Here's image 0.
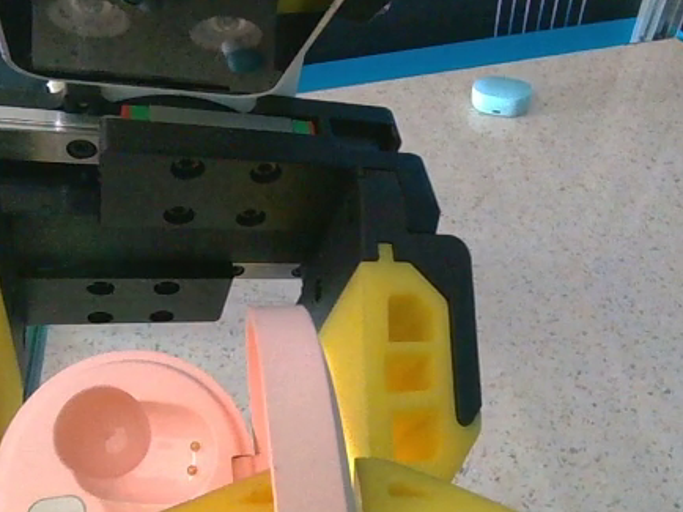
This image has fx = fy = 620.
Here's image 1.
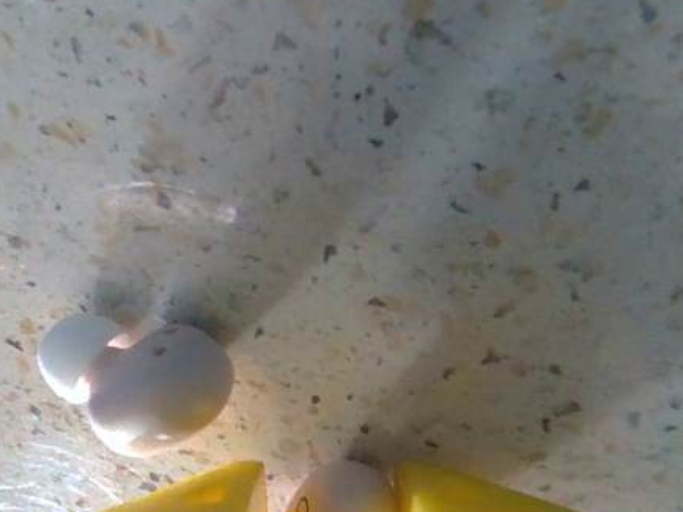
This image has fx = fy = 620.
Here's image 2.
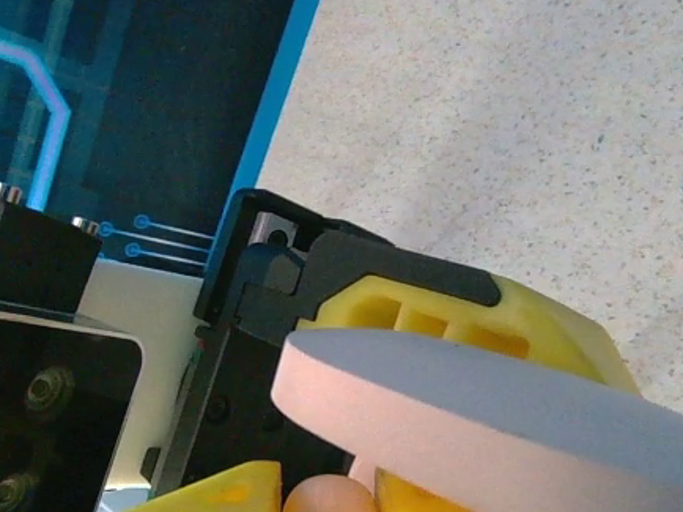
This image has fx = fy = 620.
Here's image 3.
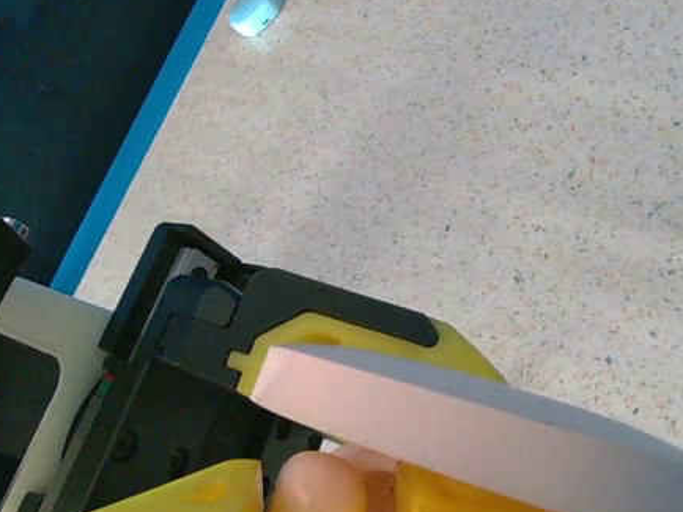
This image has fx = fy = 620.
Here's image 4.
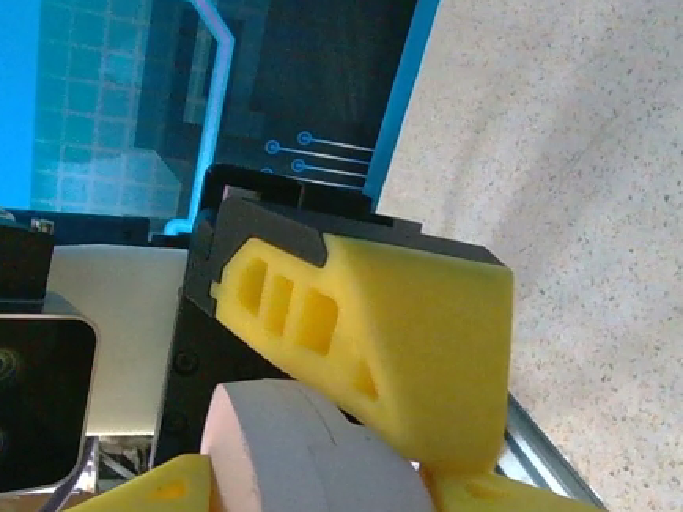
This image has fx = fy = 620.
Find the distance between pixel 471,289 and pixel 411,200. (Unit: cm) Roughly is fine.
The vector from pixel 471,289 to pixel 411,200 has a length of 60 centimetres.

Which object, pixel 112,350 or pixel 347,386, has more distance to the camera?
Seen from the camera, of pixel 112,350 and pixel 347,386 the further one is pixel 112,350.

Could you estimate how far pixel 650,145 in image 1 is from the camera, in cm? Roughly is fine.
Pixel 650,145 in image 1 lies at roughly 6 centimetres from the camera.

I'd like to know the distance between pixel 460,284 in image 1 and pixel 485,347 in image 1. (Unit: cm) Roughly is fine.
A string stretched from pixel 460,284 in image 1 to pixel 485,347 in image 1 would measure 1 centimetre.

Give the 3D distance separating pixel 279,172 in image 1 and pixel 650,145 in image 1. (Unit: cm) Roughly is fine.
A string stretched from pixel 279,172 in image 1 to pixel 650,145 in image 1 would measure 4 centimetres.

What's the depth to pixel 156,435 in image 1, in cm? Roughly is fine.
Measured from the camera, pixel 156,435 in image 1 is 8 centimetres away.

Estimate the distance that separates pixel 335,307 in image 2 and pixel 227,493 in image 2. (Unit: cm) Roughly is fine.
The actual distance between pixel 335,307 in image 2 and pixel 227,493 in image 2 is close to 5 centimetres.

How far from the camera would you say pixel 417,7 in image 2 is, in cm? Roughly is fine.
In camera coordinates, pixel 417,7 in image 2 has a depth of 54 centimetres.

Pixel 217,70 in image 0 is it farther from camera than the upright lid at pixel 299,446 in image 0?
yes

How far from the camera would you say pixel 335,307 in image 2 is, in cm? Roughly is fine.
The range from the camera to pixel 335,307 in image 2 is 12 centimetres.

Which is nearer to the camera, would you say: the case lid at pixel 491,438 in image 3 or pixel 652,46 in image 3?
When the case lid at pixel 491,438 in image 3 and pixel 652,46 in image 3 are compared by distance to the camera, the closer is the case lid at pixel 491,438 in image 3.

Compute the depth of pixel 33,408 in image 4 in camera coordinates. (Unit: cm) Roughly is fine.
The camera's distance to pixel 33,408 in image 4 comes out to 13 centimetres.

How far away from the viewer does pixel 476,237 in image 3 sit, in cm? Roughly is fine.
The z-distance from the camera to pixel 476,237 in image 3 is 41 centimetres.

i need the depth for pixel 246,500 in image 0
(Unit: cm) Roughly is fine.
The range from the camera to pixel 246,500 in image 0 is 8 centimetres.

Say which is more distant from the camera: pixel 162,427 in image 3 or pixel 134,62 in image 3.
Comparing pixel 134,62 in image 3 and pixel 162,427 in image 3, the more distant object is pixel 134,62 in image 3.

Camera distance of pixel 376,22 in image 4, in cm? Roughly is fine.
Relative to the camera, pixel 376,22 in image 4 sits at a depth of 75 centimetres.

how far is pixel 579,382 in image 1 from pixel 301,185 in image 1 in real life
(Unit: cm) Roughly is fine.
Taking depth into account, pixel 301,185 in image 1 and pixel 579,382 in image 1 are 4 centimetres apart.

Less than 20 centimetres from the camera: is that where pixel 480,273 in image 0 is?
no

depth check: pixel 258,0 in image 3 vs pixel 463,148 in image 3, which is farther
Between pixel 258,0 in image 3 and pixel 463,148 in image 3, the one lying at greater depth is pixel 258,0 in image 3.

